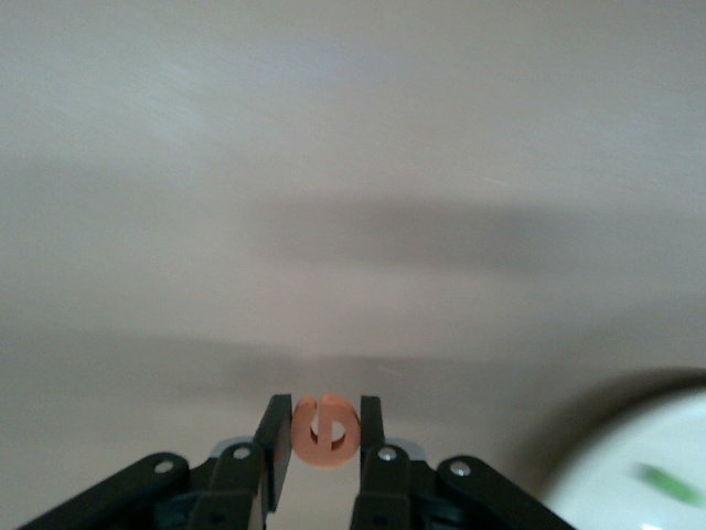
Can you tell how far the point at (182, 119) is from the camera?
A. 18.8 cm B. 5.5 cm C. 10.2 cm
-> A
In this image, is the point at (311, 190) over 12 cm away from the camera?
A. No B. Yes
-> B
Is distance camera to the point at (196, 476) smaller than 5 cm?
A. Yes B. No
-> B
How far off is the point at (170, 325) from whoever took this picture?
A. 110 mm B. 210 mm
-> B
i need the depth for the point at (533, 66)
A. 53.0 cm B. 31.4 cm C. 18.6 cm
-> C
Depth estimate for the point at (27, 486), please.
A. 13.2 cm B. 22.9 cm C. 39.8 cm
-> B
